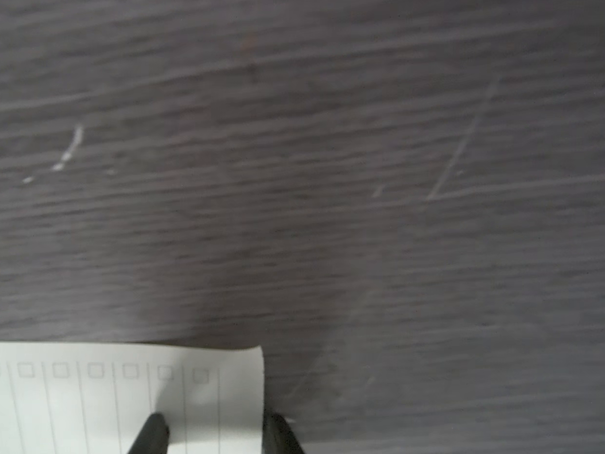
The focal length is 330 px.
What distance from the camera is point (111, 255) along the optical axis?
7.4cm

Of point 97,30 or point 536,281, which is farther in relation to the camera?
point 536,281

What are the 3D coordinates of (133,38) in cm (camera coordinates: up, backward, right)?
(3.9, -6.7, -3.7)

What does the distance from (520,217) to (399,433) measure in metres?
0.06

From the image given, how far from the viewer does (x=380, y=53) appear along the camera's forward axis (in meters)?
0.08

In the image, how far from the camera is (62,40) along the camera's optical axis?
6.4 centimetres

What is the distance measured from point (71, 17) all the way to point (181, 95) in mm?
28

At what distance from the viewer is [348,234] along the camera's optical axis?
0.09 m

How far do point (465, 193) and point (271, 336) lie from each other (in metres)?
0.06

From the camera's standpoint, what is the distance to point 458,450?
108 mm

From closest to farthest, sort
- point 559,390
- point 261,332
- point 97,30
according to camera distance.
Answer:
point 97,30 → point 261,332 → point 559,390

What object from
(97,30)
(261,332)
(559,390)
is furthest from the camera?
(559,390)

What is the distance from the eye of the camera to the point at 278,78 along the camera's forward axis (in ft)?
0.25

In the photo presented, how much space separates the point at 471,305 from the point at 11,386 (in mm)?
129

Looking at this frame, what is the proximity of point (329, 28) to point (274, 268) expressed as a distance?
0.172 feet

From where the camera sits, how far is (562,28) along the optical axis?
8.8cm

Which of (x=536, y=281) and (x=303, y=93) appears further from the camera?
(x=536, y=281)

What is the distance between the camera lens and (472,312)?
99 millimetres

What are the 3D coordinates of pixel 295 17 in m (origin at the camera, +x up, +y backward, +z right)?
(0.042, -0.074, -0.002)

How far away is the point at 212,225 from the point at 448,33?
6.6 centimetres

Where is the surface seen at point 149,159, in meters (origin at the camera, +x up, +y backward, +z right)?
(0.015, -0.072, -0.037)

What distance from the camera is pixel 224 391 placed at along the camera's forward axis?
3.48 inches
